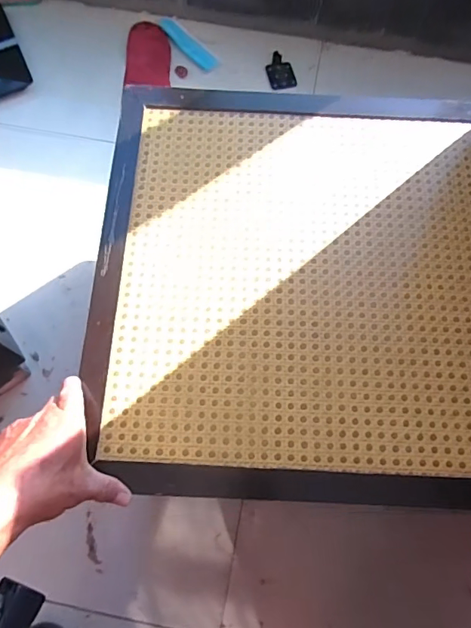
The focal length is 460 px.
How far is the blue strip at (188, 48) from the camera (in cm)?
101.3
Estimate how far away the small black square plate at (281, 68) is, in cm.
99.6
